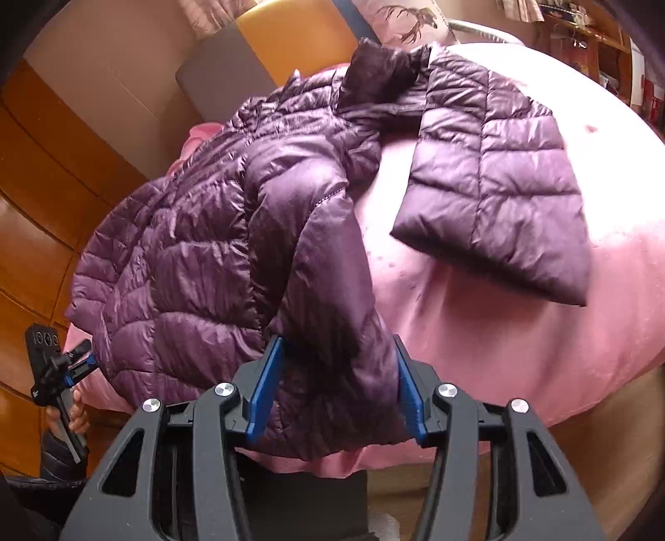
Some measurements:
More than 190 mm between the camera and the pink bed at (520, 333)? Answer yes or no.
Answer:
No
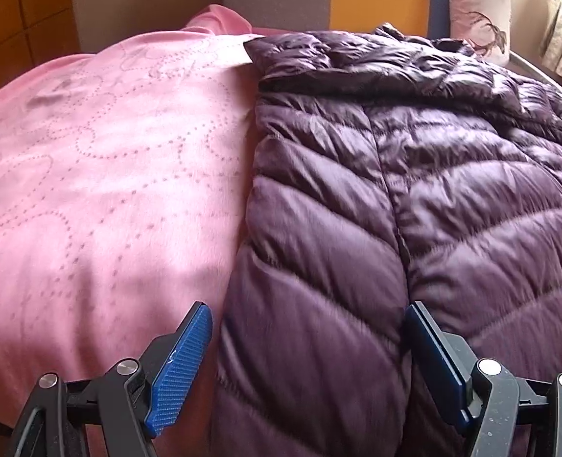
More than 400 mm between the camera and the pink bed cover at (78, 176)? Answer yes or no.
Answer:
No
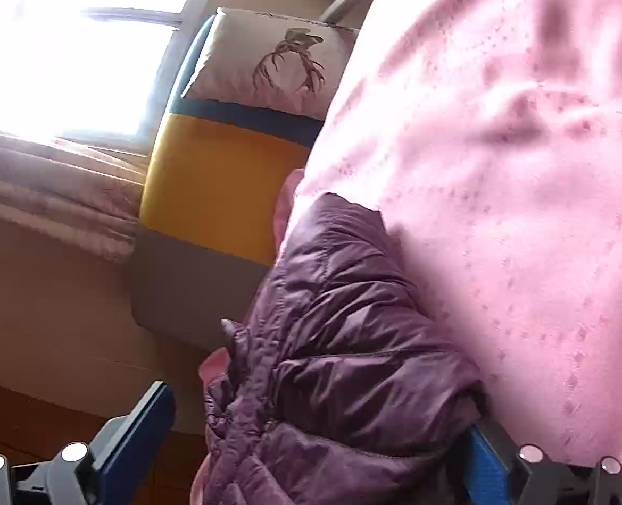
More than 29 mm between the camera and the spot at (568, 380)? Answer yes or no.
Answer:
Yes
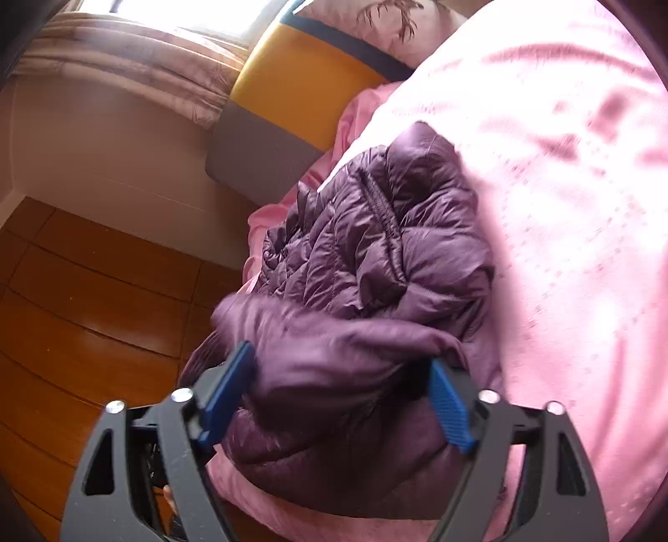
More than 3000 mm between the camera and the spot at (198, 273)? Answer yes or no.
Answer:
No
